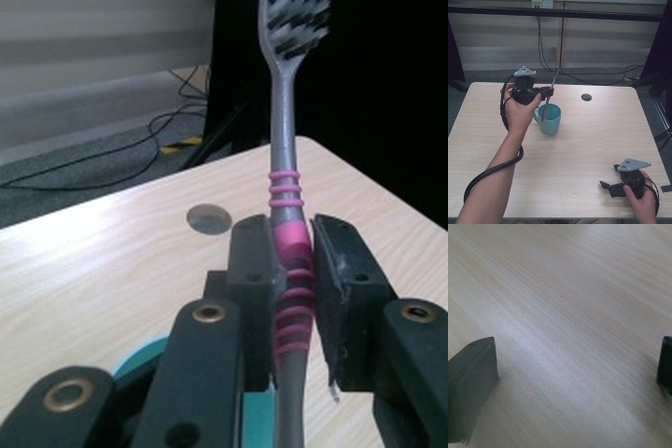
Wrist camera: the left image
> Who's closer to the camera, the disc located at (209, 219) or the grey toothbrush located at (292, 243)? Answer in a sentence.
Comparing how far the disc located at (209, 219) and the grey toothbrush located at (292, 243) are from the camera, the nearer is the grey toothbrush.
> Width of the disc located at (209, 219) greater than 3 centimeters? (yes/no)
yes
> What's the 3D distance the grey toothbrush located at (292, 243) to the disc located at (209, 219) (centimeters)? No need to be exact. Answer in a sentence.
The straight-line distance between the grey toothbrush located at (292, 243) and the disc located at (209, 219) is 35 centimeters.
